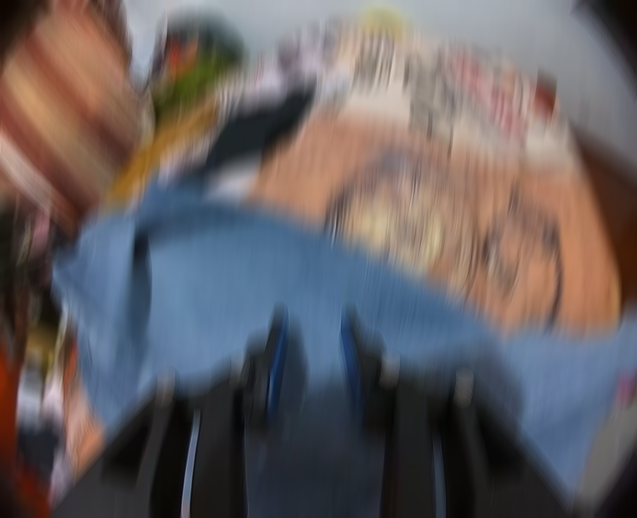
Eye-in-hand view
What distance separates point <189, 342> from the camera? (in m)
Its depth is about 0.144 meters.
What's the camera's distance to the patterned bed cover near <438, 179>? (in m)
Roughly 0.202 meters from the viewpoint.
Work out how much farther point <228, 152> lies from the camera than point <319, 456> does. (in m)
Close to 0.233 meters.
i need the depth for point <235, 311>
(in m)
Maybe 0.153 meters.
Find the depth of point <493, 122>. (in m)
Approximately 0.221 meters.
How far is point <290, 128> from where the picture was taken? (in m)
0.275 meters or so.
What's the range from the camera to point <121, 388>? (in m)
That's 0.121 meters.
